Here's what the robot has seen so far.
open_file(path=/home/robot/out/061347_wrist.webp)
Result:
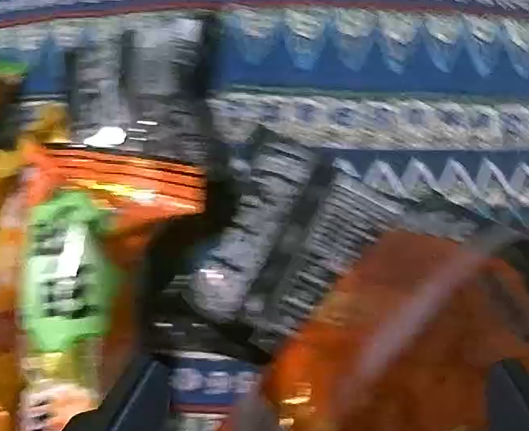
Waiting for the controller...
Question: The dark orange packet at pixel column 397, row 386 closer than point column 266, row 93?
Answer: yes

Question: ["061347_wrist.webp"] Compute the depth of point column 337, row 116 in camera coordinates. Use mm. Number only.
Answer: 245

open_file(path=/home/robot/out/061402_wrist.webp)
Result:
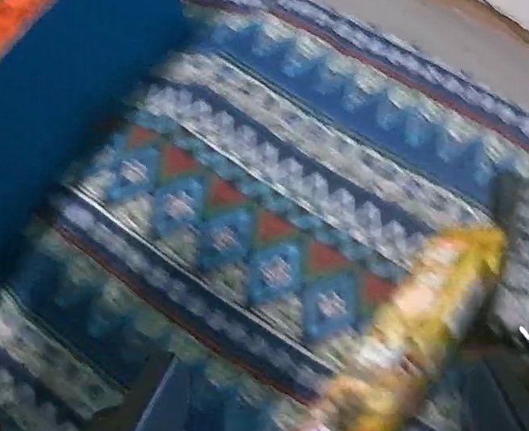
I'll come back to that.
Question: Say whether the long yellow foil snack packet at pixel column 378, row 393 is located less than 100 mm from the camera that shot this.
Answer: no

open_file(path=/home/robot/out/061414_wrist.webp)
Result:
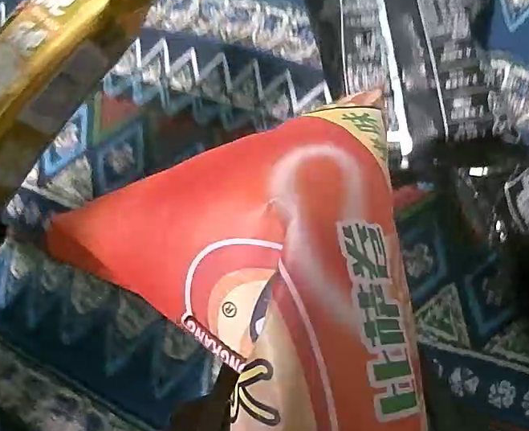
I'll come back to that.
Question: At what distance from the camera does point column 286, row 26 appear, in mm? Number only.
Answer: 232

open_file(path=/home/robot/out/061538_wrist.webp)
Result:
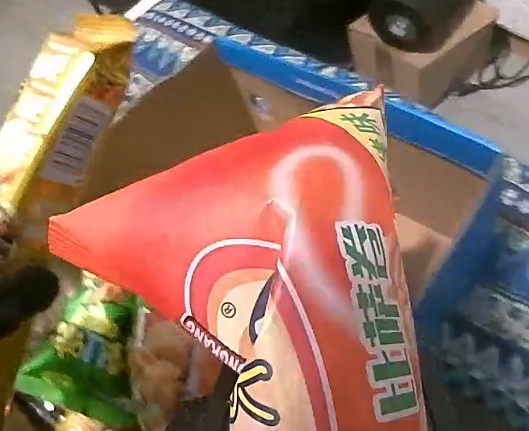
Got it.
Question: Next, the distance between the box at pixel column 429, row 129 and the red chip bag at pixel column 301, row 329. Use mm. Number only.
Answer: 201

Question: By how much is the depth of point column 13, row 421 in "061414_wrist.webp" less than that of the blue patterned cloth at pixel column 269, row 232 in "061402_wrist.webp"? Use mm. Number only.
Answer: 93

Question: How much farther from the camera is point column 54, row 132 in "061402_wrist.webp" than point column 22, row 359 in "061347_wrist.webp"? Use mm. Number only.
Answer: 129

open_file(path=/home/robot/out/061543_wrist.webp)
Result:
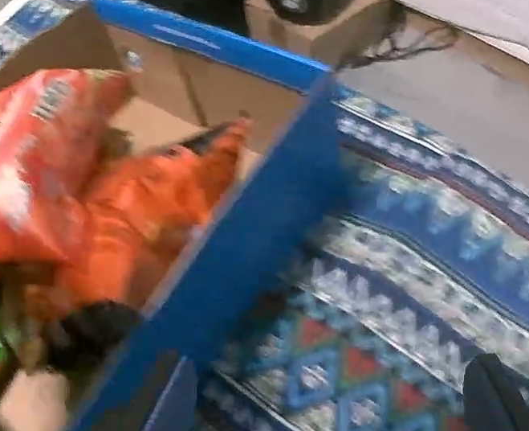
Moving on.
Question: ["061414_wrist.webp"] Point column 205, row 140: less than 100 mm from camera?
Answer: no

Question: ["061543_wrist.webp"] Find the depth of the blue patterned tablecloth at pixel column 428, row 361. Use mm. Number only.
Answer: 271

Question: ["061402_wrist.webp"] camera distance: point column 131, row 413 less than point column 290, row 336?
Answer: yes

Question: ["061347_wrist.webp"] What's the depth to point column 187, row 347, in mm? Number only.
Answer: 208

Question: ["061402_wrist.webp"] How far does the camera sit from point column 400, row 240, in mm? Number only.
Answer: 288

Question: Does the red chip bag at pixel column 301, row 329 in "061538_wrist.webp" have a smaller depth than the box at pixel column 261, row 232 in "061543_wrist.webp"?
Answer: yes

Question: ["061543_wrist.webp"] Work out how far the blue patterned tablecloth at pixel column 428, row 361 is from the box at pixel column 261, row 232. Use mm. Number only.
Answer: 124

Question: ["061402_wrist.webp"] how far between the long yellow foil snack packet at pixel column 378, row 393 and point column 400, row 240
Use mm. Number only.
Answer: 102

